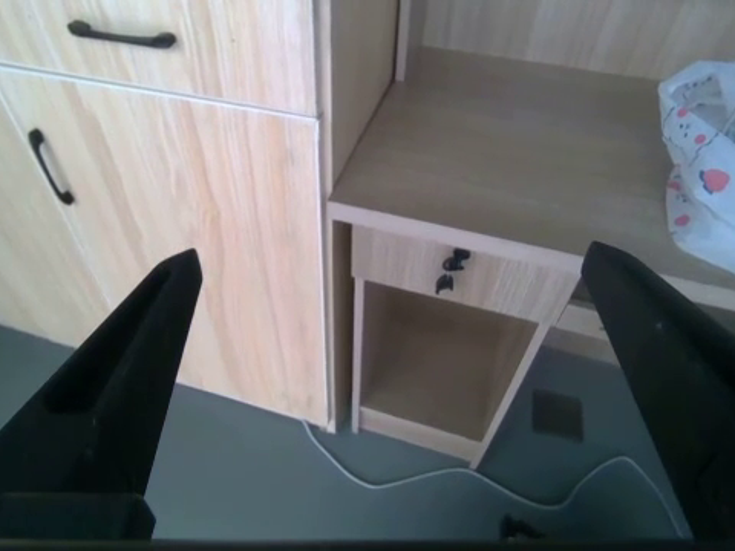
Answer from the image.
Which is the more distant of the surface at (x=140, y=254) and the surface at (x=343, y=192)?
The surface at (x=140, y=254) is deeper.
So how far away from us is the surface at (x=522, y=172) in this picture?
Estimated at 24.9 inches.
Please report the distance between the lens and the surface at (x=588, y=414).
43.2 inches.
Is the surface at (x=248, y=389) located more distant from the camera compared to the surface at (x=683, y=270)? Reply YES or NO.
YES
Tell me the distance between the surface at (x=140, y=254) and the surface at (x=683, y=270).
I get 27.6 inches.
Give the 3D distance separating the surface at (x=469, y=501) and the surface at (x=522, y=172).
26.2 inches or so.
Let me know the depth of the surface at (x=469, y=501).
It's 38.5 inches away.
